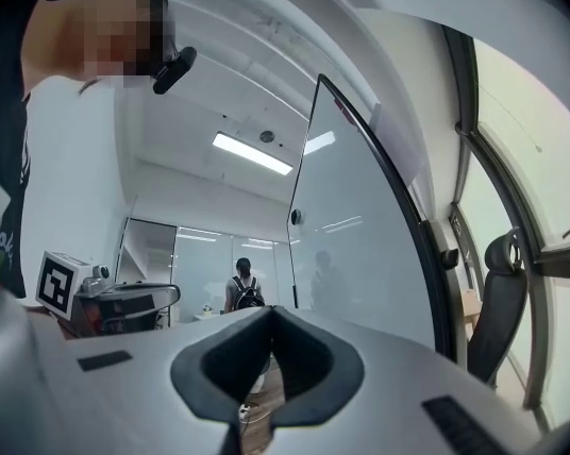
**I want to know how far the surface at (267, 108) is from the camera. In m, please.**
Around 2.01 m

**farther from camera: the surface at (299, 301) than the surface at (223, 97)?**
Nope

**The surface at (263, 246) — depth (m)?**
Around 3.69 m

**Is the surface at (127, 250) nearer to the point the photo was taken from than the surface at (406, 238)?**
Nope

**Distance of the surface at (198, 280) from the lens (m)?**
Around 2.49 m

